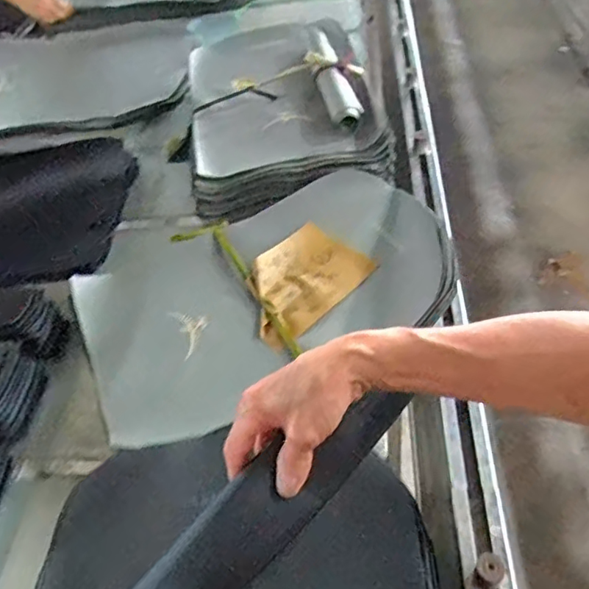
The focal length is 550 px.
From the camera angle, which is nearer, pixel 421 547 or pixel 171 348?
pixel 421 547

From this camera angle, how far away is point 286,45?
1138mm

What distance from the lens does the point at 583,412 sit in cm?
36.8

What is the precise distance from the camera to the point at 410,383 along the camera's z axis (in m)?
0.398

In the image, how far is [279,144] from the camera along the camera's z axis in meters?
0.937

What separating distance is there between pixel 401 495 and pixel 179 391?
0.314m

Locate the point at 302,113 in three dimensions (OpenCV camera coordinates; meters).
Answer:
(0.014, -0.312, 0.946)

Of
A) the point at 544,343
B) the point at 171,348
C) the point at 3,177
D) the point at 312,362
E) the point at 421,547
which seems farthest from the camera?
the point at 3,177

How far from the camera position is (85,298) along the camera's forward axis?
0.742 m

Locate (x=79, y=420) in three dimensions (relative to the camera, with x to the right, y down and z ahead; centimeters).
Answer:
(-27.3, 16.1, 69.8)

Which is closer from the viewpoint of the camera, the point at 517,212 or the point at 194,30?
the point at 194,30

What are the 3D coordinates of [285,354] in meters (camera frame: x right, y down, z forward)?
(-0.011, 0.073, 0.675)

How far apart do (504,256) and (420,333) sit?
139.5 cm

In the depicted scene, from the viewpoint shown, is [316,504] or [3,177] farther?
[3,177]

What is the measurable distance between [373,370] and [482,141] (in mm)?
1919

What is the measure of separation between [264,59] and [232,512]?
0.993 metres

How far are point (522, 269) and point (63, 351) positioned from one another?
4.466ft

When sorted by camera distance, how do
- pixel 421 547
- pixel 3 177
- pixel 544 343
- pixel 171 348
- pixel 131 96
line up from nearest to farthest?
pixel 544 343, pixel 421 547, pixel 171 348, pixel 3 177, pixel 131 96

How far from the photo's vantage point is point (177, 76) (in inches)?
53.61

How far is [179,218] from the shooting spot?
3.010 feet

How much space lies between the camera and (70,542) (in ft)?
1.625

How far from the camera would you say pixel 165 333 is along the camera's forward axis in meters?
0.721

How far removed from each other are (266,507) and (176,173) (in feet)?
2.222
